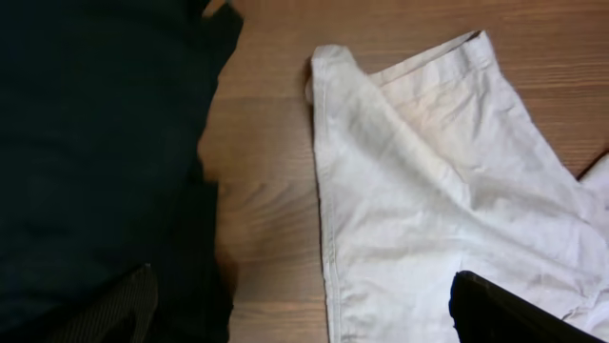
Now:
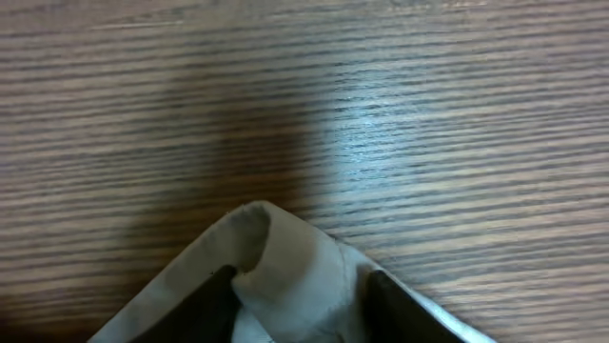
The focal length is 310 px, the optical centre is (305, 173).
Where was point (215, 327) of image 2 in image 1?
on the gripper
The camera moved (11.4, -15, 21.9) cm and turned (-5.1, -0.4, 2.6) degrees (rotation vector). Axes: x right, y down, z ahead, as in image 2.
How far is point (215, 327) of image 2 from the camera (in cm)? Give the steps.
Match in image 1: it moves with the camera, so can't triangulate
Estimated depth ≈ 7.2 cm
